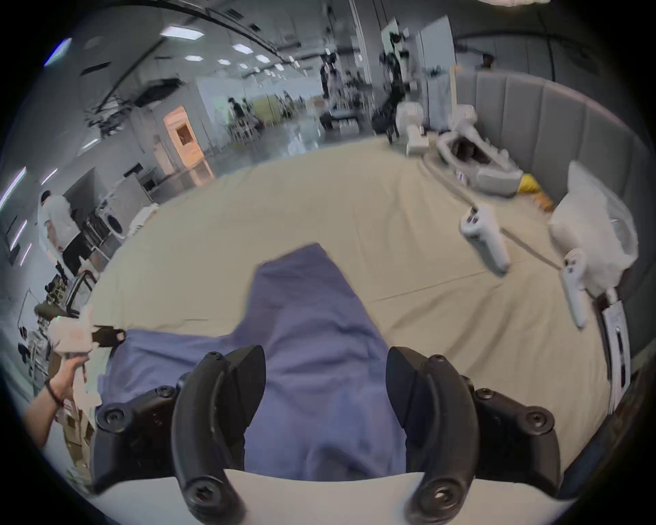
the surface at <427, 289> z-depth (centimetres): 23.8
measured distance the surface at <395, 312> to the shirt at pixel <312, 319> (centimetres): 10.4
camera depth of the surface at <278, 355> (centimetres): 21.5
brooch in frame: N
